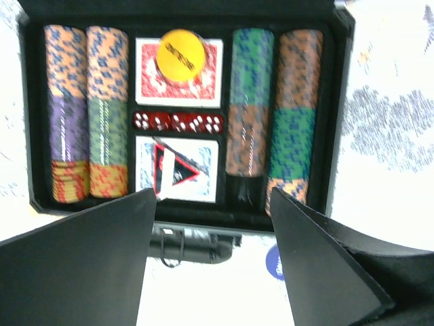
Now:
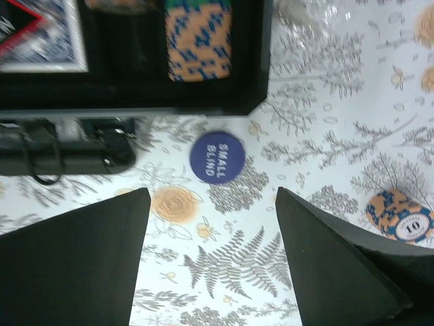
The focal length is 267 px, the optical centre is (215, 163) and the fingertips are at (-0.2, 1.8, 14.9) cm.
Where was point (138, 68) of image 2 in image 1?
[245, 204]
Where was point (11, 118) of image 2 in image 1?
[169, 227]
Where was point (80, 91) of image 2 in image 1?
[213, 216]
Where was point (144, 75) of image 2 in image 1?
[248, 208]
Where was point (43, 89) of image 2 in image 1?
[191, 212]
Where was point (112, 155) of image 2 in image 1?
[216, 252]
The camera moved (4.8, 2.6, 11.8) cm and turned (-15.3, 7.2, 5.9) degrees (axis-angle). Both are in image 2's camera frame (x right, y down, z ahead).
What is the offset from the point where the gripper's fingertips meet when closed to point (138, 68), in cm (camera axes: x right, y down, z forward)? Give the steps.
In image 1: (245, 204)
Lens distortion: small
Without the rotation = (245, 204) rotated by (15.3, -7.2, -5.9) degrees = (211, 131)
Parallax in x = 211 - 138 = 73 px
Pixels from centre = 211 - 215 = -4 px
Depth = (focal length * move right - pixels from centre * move ahead) / parallax = (267 * 4.8 - (-4) * 11.8) / 73 = (1281.6 - (-47.2)) / 73 = 1328.8 / 73 = 18.2 cm
Right of the camera = (x - centre x) * depth / focal length = (138 - 215) * 18.2 / 267 = -5.2 cm
Down from the camera = (y - centre y) * depth / focal length = (68 - 163) * 18.2 / 267 = -6.5 cm
Offset = (right, down, depth) - fingertips = (-5.2, -6.5, 18.2) - (-0.2, 1.8, 14.9) = (-5.0, -8.3, 3.3) cm
Between the fingers? no
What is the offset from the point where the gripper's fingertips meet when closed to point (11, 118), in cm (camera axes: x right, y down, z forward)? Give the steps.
In image 1: (169, 227)
Lens distortion: small
Without the rotation = (169, 227) rotated by (15.3, -7.2, -5.9) degrees = (139, 161)
Parallax in x = 139 - 11 = 128 px
Pixels from centre = 139 - 215 = -76 px
Depth = (focal length * move right - pixels from centre * move ahead) / parallax = (267 * 4.8 - (-76) * 11.8) / 128 = (1281.6 - (-896.8)) / 128 = 2178.4 / 128 = 17.0 cm
Right of the camera ~ -13.2 cm
Down from the camera ~ -2.9 cm
Offset = (right, down, depth) - fingertips = (-13.2, -2.9, 17.0) - (-0.2, 1.8, 14.9) = (-13.0, -4.7, 2.1) cm
Between the fingers? no
